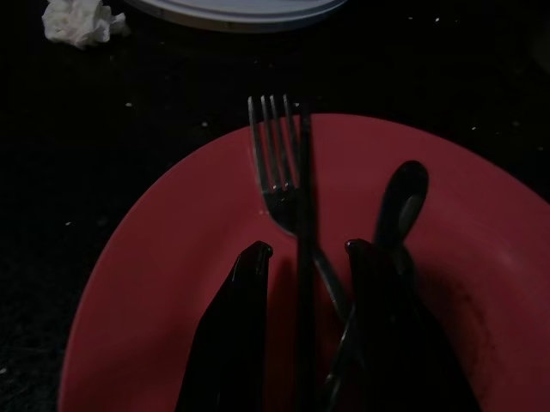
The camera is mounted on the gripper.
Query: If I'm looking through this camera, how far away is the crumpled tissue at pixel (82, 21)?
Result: 199 mm
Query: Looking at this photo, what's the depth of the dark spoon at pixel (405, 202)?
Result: 157 mm
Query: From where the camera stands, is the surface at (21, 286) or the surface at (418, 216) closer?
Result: the surface at (21, 286)
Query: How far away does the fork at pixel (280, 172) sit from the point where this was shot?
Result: 159 mm
